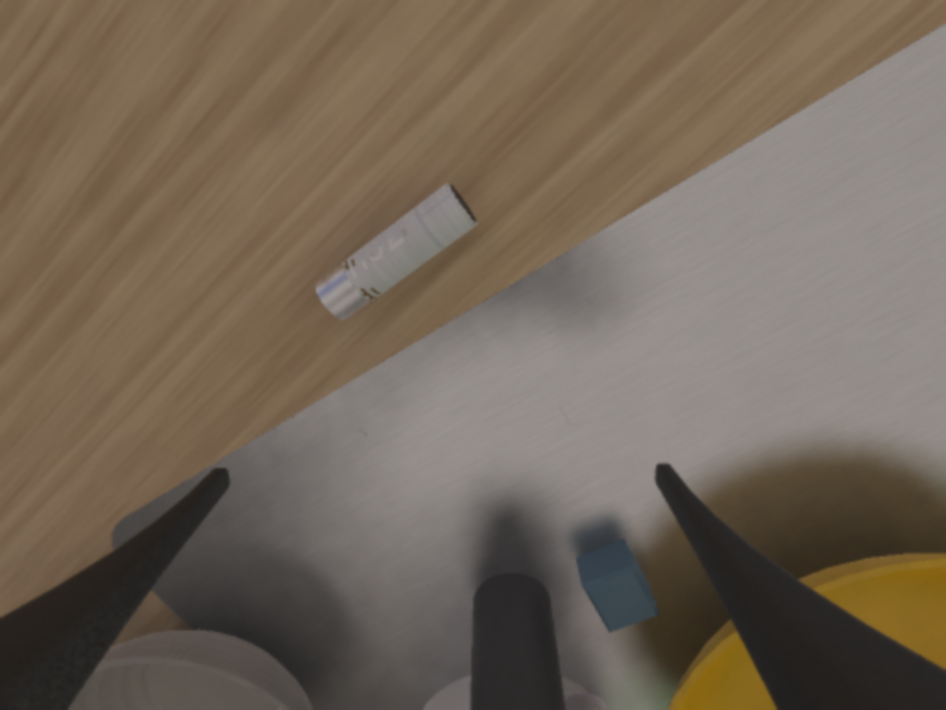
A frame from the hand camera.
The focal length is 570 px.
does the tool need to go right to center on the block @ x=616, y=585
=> Yes
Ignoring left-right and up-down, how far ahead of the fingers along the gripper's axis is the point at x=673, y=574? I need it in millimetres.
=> The point at x=673, y=574: 57 millimetres.
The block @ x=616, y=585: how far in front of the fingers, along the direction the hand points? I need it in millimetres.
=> Roughly 40 millimetres.
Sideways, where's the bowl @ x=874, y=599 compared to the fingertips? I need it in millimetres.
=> 160 millimetres to the right or so.
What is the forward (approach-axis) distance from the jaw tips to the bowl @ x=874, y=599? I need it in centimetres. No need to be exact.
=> Roughly 5 centimetres ahead of the tips.
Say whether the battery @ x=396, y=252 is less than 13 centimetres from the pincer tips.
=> Yes
